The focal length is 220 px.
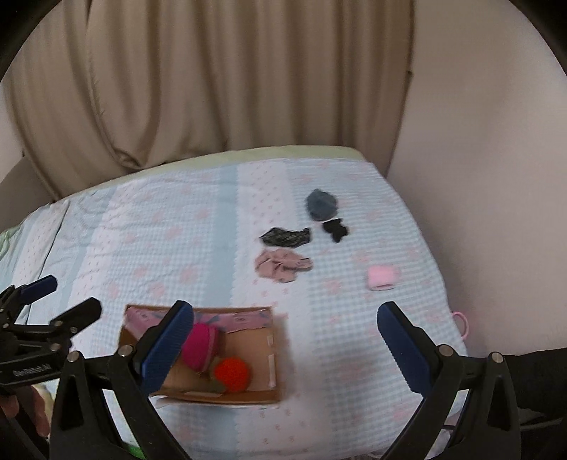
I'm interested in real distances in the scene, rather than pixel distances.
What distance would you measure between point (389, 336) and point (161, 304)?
1.561 feet

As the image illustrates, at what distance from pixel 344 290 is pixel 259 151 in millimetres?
616

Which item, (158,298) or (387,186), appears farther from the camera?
(387,186)

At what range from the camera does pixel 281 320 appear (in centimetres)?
40.8

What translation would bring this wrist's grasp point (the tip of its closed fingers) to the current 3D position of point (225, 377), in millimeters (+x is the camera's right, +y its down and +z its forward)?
(-98, 189, 171)

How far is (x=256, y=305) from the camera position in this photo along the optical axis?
428 mm

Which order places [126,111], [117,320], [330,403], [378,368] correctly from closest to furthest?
[330,403] → [378,368] → [117,320] → [126,111]

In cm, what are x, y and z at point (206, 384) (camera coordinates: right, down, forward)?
(-13.7, 25.2, 30.6)

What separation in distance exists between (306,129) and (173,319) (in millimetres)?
938

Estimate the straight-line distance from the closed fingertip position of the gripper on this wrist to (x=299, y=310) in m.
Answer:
0.310

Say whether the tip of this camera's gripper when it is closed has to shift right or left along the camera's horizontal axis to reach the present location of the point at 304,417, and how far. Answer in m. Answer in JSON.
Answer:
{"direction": "right", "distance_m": 0.035}

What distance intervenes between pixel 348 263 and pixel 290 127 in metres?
0.630

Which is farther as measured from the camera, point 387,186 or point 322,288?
point 387,186

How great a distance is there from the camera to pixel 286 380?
33.3 centimetres

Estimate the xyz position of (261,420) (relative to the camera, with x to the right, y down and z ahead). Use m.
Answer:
(-0.039, 0.312, 0.282)

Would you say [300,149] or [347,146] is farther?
[347,146]

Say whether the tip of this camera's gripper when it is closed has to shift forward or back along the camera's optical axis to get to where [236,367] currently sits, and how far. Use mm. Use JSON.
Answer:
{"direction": "forward", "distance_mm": 184}

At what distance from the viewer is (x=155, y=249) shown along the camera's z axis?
0.511 m

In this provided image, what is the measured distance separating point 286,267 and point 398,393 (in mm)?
362

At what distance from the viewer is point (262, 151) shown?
2.585 ft

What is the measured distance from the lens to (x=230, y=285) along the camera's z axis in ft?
1.492

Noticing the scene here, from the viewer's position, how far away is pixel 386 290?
1.428 feet

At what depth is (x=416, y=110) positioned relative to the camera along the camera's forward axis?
22.79 inches

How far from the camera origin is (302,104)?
2.534ft

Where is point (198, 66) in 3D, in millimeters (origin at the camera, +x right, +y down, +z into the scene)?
(-320, -657, 565)

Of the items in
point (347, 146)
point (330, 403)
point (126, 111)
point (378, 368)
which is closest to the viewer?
point (330, 403)

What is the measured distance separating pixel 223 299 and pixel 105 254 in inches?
17.03
